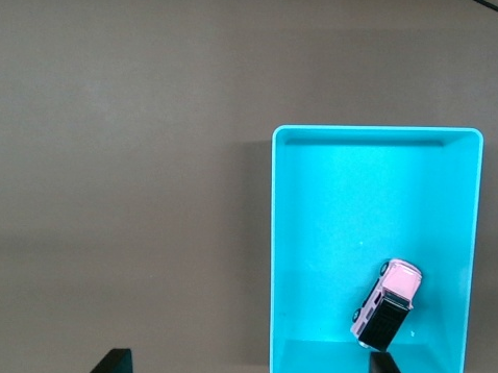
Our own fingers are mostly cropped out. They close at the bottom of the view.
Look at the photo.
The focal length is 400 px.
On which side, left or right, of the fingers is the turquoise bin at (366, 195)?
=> Right.
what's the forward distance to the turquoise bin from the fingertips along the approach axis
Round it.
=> ~41 centimeters.
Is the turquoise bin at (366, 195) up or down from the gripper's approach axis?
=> Up.
